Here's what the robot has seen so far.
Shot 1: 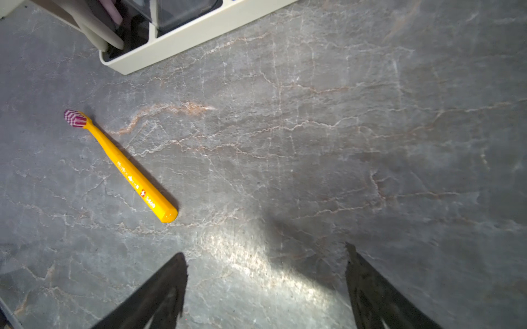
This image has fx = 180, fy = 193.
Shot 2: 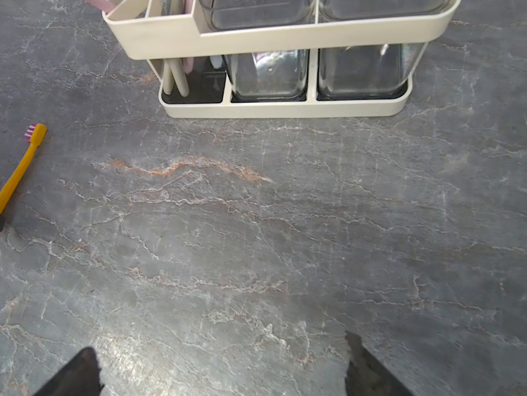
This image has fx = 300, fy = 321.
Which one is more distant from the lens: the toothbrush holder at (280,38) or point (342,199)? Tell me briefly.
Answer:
It would be point (342,199).
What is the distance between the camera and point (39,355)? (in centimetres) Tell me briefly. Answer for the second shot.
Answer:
About 24 cm from the camera.
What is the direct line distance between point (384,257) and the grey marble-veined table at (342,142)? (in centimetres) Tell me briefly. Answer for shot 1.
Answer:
Roughly 7 cm in a straight line.
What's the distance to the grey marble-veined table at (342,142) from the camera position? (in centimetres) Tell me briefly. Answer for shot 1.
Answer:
The depth is 12 cm.
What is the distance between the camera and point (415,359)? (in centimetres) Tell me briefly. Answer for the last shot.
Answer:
Roughly 22 cm.
